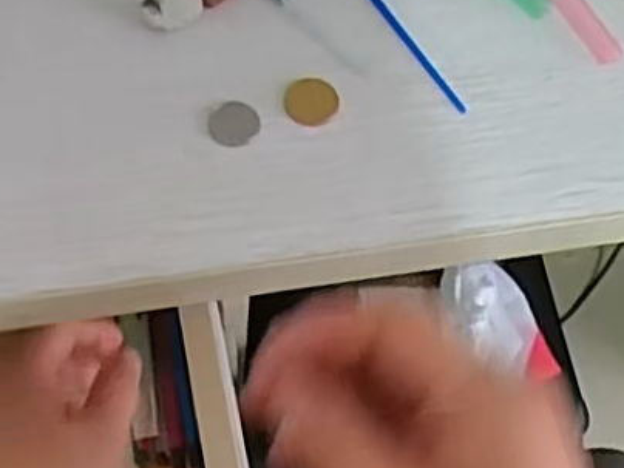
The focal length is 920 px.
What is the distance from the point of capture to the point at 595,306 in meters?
1.175

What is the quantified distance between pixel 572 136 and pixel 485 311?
0.258 metres

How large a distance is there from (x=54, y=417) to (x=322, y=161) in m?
0.144

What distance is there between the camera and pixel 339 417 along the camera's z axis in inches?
10.15

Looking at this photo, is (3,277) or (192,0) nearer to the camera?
(3,277)

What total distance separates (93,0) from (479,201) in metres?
0.164

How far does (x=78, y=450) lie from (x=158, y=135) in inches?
4.98

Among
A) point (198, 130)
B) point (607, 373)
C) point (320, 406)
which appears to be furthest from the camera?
point (607, 373)

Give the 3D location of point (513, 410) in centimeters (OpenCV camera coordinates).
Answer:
(5.4, 4.7, 25.1)

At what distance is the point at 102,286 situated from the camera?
30.2 cm

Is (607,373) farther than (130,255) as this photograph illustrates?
Yes

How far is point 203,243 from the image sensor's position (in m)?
0.312

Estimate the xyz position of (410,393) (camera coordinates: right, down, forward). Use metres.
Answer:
(0.026, 0.043, 0.251)

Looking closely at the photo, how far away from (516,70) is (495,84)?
0.037 ft

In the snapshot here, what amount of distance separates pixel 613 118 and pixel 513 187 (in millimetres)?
51

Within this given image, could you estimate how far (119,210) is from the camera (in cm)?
31.2

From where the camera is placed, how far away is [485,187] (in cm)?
33.1

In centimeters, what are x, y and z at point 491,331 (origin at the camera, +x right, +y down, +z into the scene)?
(11.1, 6.0, 57.5)

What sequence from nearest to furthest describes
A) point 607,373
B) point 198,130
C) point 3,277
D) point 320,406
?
1. point 320,406
2. point 3,277
3. point 198,130
4. point 607,373

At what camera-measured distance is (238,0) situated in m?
0.355

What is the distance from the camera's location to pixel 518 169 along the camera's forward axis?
13.24 inches

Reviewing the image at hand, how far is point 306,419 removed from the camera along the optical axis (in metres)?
0.260

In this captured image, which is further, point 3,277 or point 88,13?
point 88,13
